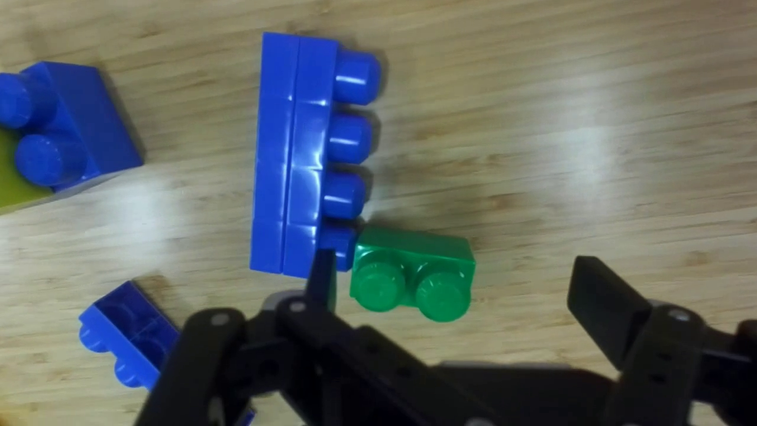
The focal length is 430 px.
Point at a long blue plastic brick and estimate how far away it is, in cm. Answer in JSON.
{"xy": [280, 43], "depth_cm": 21.0}
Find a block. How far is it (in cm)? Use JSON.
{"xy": [414, 268], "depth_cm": 22.8}
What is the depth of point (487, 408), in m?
0.075
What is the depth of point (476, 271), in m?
0.266
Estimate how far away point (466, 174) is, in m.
0.251
